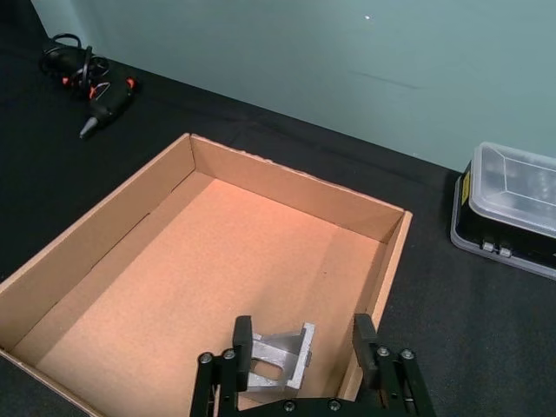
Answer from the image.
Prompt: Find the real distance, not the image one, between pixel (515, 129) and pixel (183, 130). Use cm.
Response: approximately 51.7 centimeters

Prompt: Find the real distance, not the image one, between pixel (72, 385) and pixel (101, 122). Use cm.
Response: approximately 26.6 centimeters

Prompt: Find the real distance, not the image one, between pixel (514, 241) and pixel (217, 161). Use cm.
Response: approximately 24.7 centimeters

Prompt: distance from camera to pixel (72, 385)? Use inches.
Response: approximately 7.6 inches

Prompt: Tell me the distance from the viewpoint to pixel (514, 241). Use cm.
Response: approximately 25.6 centimeters

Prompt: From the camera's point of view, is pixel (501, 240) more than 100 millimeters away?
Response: yes

